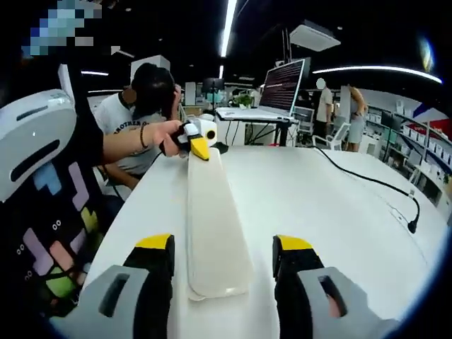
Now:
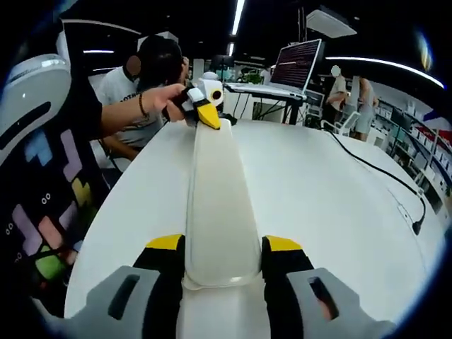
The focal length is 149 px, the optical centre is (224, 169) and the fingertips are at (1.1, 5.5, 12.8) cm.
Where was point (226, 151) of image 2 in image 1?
[218, 182]
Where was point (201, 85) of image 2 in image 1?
[197, 122]
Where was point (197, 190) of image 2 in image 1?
[194, 217]
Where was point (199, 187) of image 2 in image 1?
[195, 215]
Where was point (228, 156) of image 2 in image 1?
[220, 186]
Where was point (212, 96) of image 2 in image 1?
[207, 135]
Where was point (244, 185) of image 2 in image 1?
[235, 211]
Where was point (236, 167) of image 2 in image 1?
[227, 195]
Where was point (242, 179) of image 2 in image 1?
[233, 205]
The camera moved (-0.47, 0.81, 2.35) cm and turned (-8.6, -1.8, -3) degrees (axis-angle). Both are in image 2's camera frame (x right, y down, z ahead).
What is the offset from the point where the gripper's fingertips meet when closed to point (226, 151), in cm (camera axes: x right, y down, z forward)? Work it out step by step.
Match in image 1: (218, 182)
Lens distortion: small
Corrected for the turn = (218, 182) rotated by (8.6, 1.8, 3) degrees = (223, 159)
Parallax in y = 159 - 151 = 8 px, too small to triangulate
Estimated depth ≈ 18.5 cm
Right of the camera = (x - centre x) × depth / focal length = (226 - 224) × 18.5 / 149 = 0.2 cm
Down from the camera = (y - centre y) × depth / focal length = (151 - 169) × 18.5 / 149 = -2.2 cm
From the fingertips = (right, down, depth) - fingertips = (0.2, -2.2, 18.5) - (1.1, 5.5, 12.8) = (-0.9, -7.7, 5.7) cm
Between the fingers? no
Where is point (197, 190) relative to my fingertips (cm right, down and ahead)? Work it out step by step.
Match in image 1: (194, 217)
Lens distortion: small
Corrected for the turn = (194, 217) rotated by (8.6, 1.8, 3) degrees = (198, 192)
Parallax in y = 192 - 190 = 2 px, too small to triangulate
Estimated depth ≈ 13.7 cm
Right of the camera = (x - centre x) × depth / focal length = (197 - 224) × 13.7 / 149 = -2.5 cm
Down from the camera = (y - centre y) × depth / focal length = (190 - 169) × 13.7 / 149 = 1.9 cm
From the fingertips = (right, down, depth) - fingertips = (-2.5, 1.9, 13.7) - (1.1, 5.5, 12.8) = (-3.6, -3.6, 0.9) cm
Between the fingers? no
